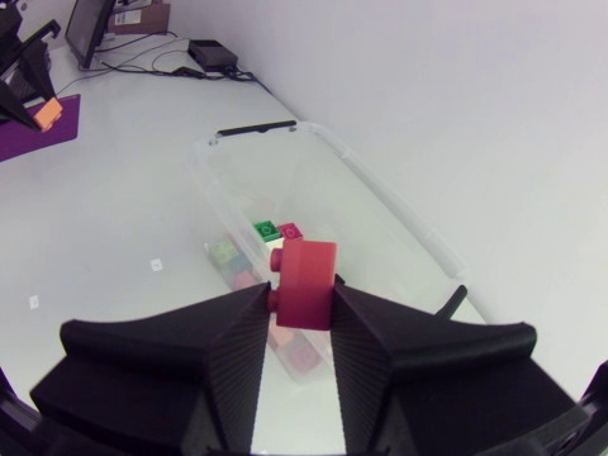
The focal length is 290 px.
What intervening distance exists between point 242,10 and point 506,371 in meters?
1.159

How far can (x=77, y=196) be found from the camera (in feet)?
1.229

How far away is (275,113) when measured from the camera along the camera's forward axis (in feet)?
2.411

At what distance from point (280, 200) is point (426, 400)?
0.399 meters

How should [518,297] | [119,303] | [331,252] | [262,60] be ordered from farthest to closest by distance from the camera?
[262,60], [518,297], [119,303], [331,252]

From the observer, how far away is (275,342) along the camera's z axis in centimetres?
31.5

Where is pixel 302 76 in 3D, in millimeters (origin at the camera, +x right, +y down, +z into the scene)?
(-5, -408, 702)

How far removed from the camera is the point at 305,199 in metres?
0.407

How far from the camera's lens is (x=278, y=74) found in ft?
2.535

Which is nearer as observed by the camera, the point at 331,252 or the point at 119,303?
the point at 331,252

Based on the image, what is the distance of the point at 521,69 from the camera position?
1.004 feet

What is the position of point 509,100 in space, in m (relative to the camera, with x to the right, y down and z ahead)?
(0.336, -0.202, 0.346)

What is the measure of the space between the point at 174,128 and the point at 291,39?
419 mm

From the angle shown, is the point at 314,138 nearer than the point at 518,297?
Yes

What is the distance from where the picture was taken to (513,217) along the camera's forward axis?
40.0cm

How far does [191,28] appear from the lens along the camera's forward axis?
3.959 ft

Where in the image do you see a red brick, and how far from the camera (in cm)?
(304, 281), 10.1 cm

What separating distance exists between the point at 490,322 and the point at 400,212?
37.5cm
